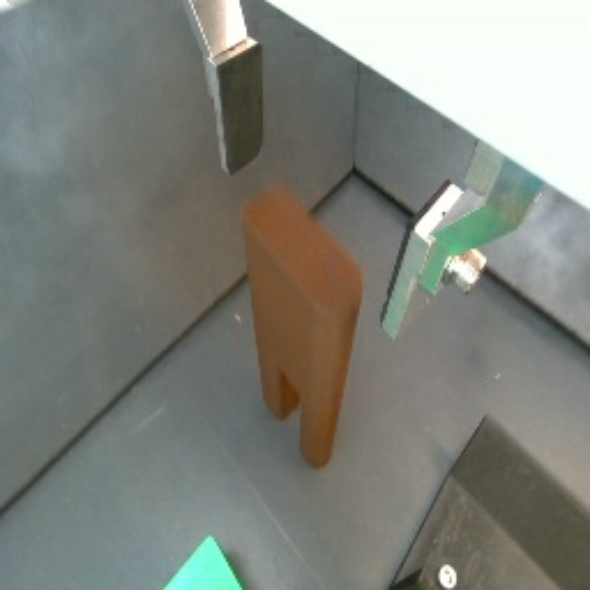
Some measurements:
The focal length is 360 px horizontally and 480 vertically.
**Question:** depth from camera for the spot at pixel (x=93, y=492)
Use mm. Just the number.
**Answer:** 256

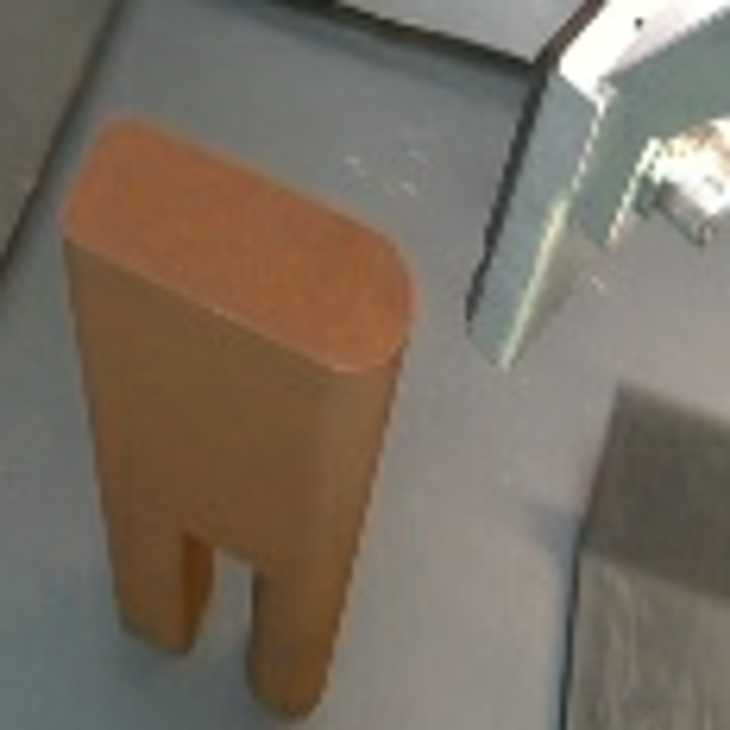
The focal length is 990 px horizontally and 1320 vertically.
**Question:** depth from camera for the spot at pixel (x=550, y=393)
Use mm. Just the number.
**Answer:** 350

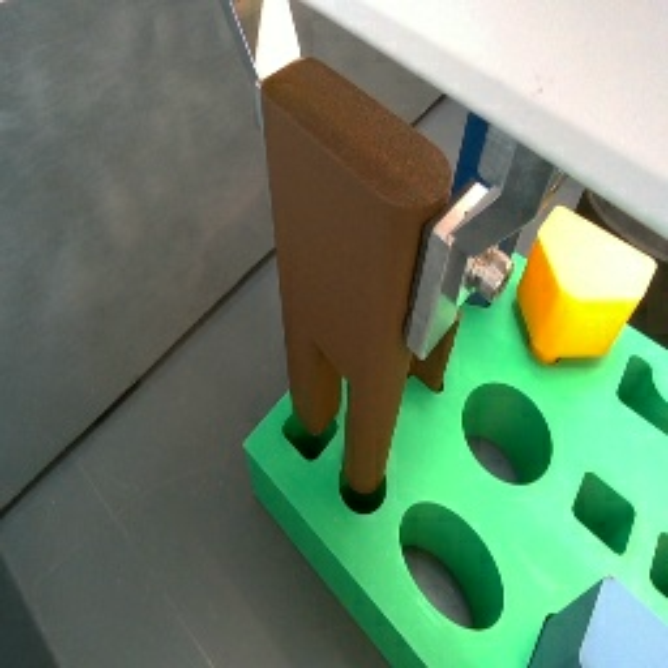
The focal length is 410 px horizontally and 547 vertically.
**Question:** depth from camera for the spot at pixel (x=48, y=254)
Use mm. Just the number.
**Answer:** 278

